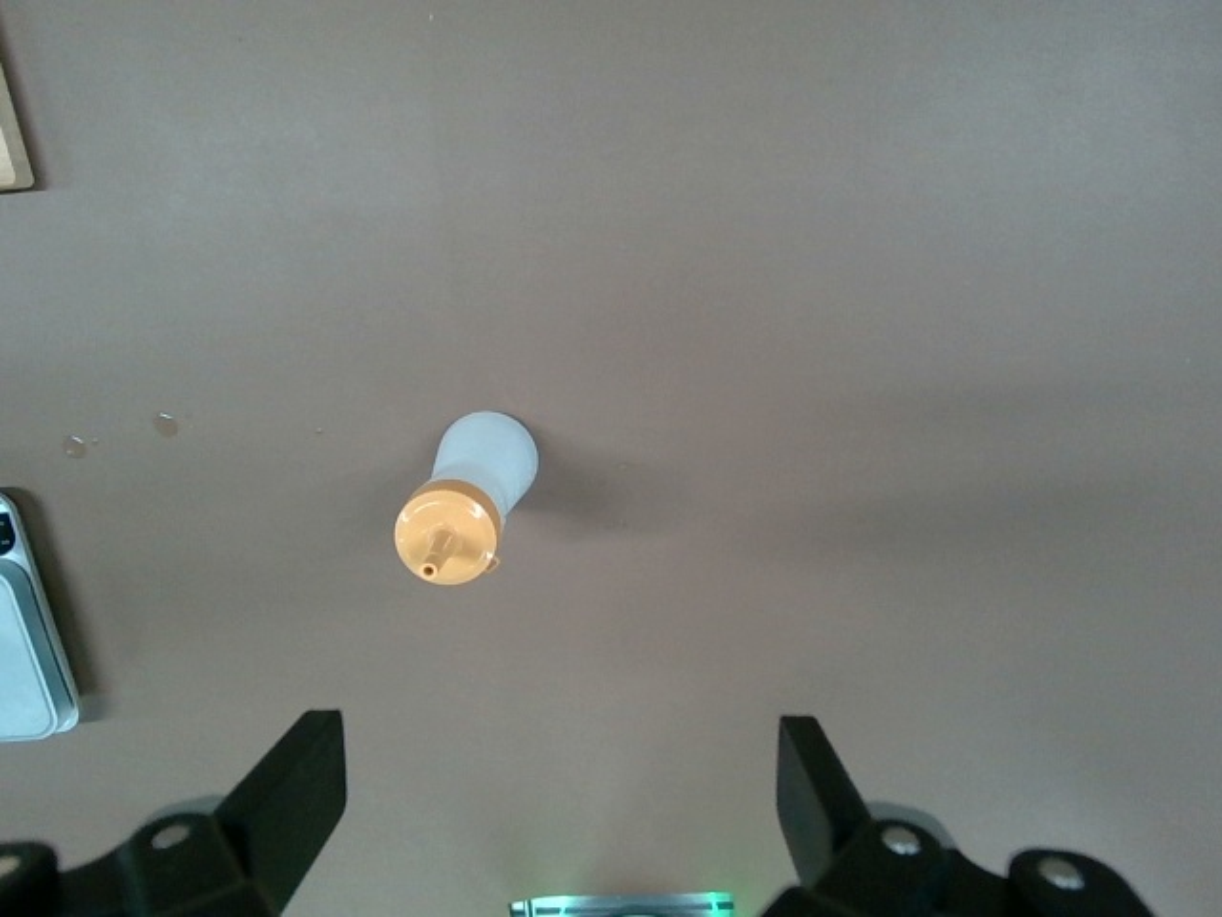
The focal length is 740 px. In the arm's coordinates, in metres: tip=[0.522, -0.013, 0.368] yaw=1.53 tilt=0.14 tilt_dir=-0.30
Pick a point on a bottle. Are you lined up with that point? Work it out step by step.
Bottle: pixel (464, 503)
Where the gripper would land: (613, 415)
Error right in the image ≈ -0.070 m
Error up in the image ≈ -0.014 m
Image right, in the arm's axes = (cos(yaw), sin(yaw)) = (cos(1.53), sin(1.53)) = (0.041, 0.999)
Image up, in the arm's axes = (-sin(yaw), cos(yaw)) = (-0.999, 0.041)
Move = error right · image right + error up · image up = -0.070 · (0.041, 0.999) + (-0.014) · (-0.999, 0.041) = (0.011, -0.071) m
Goal = tip + move = (0.522, -0.013) + (0.011, -0.071) = (0.533, -0.084) m
Distance to move = √(0.011² + (-0.071)²) = 0.072 m
Lined up (within 0.02 m)? 0.072 ≥ 0.02, so no
